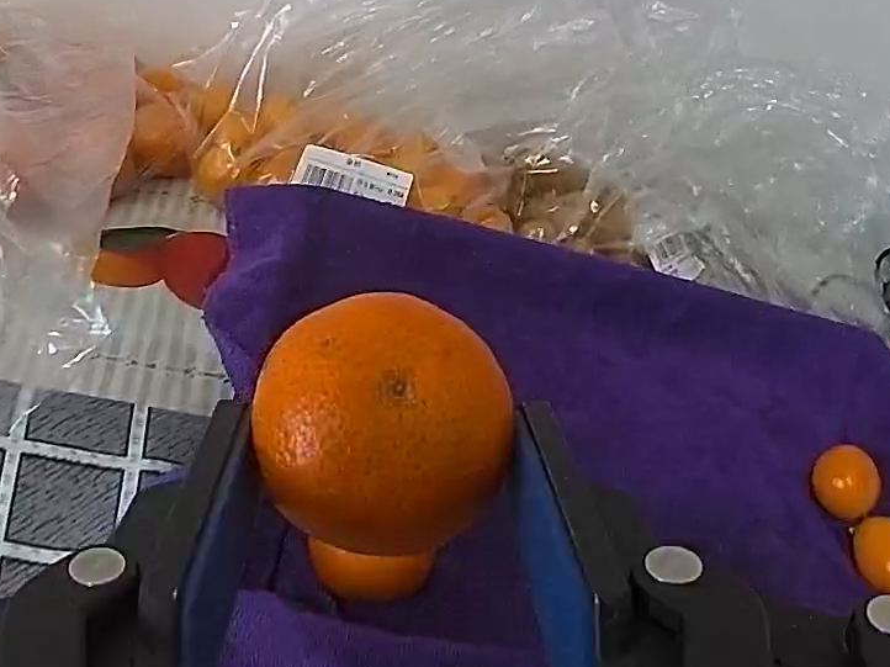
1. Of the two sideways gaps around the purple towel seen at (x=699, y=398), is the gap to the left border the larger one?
Yes.
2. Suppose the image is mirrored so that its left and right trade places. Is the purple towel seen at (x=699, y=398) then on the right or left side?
Left.
